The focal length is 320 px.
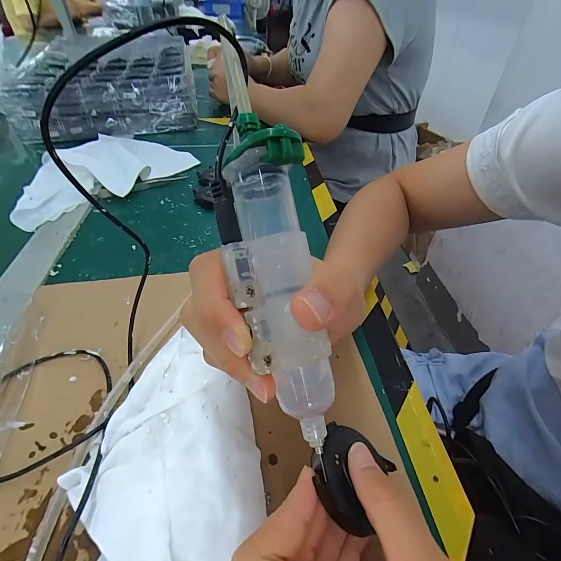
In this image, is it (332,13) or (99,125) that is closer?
(332,13)

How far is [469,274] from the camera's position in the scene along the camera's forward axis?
104.0cm

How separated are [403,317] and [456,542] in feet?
3.83

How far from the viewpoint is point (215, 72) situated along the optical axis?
65.3 centimetres

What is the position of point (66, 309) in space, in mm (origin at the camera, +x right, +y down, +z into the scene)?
(-181, 25, 267)

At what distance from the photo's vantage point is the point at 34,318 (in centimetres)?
25.2

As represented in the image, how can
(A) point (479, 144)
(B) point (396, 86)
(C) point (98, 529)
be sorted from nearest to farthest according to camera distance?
(C) point (98, 529) < (A) point (479, 144) < (B) point (396, 86)

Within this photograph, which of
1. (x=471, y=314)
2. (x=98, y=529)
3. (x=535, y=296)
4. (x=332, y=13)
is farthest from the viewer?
(x=471, y=314)

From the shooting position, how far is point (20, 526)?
15.9cm

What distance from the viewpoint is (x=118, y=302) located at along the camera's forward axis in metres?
0.27

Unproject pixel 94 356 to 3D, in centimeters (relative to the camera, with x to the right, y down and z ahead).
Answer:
(-13.5, 5.5, 22.9)

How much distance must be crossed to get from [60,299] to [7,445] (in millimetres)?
123

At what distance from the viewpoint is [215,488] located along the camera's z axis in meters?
0.16

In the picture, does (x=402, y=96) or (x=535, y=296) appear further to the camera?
(x=535, y=296)

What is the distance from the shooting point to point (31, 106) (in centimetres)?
51.9

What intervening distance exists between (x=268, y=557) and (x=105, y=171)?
0.45 m

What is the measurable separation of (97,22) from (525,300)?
241.9 centimetres

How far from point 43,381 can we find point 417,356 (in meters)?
0.44

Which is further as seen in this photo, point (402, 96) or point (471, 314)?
point (471, 314)

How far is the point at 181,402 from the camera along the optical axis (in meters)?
0.19

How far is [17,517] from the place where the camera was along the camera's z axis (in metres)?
0.16

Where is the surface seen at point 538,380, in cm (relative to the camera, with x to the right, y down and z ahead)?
(26.7, 10.3, 32.6)

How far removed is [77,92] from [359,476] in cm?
66.9
